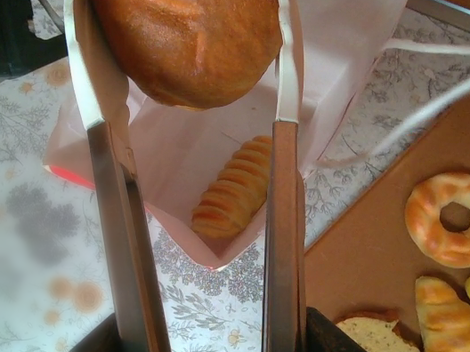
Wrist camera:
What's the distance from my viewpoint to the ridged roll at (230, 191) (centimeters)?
38.1cm
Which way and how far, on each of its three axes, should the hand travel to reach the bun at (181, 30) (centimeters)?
1.0cm to the left, 7.4cm up and 5.8cm forward
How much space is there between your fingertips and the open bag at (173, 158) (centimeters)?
35.4cm
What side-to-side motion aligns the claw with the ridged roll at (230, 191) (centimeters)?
2.5cm to the right
